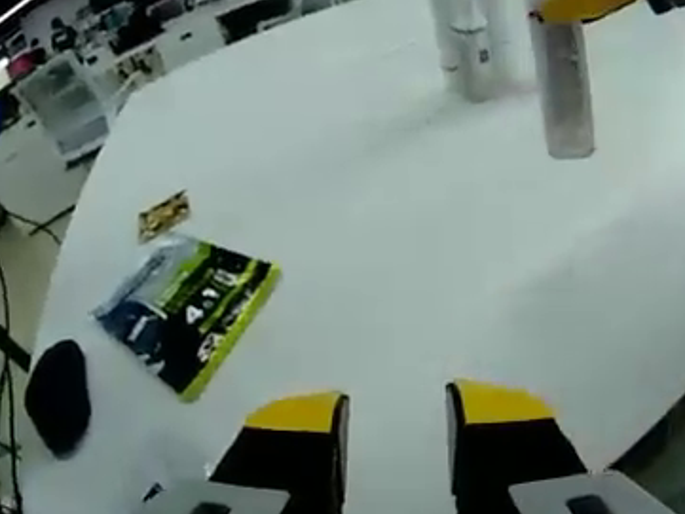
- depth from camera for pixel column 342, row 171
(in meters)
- About 0.361 m.
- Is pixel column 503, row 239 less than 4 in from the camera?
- No.
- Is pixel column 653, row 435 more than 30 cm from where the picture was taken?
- No.
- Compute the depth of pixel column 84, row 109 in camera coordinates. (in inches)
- About 58.7 in.
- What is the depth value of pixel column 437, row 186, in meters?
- About 0.309 m.
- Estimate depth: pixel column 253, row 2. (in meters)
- About 2.081 m.
